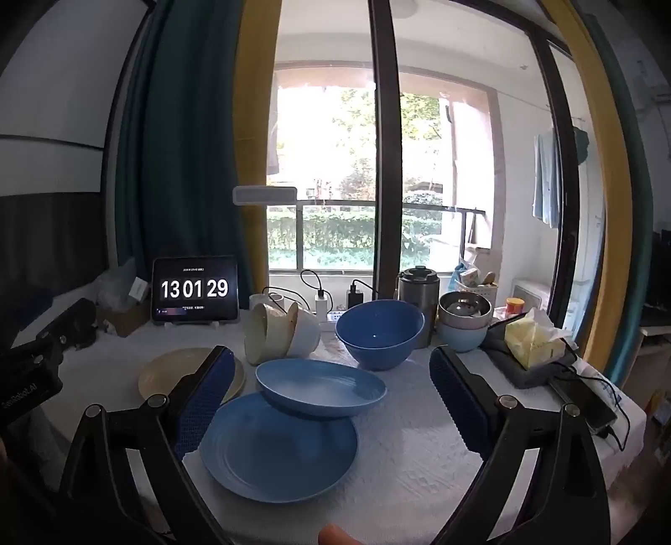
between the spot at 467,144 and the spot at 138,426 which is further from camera spot at 467,144
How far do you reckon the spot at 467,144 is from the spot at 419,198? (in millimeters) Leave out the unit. 719
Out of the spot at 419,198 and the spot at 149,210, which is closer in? spot at 149,210
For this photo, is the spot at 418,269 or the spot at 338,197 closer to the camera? spot at 418,269
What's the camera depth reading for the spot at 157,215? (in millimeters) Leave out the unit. 607
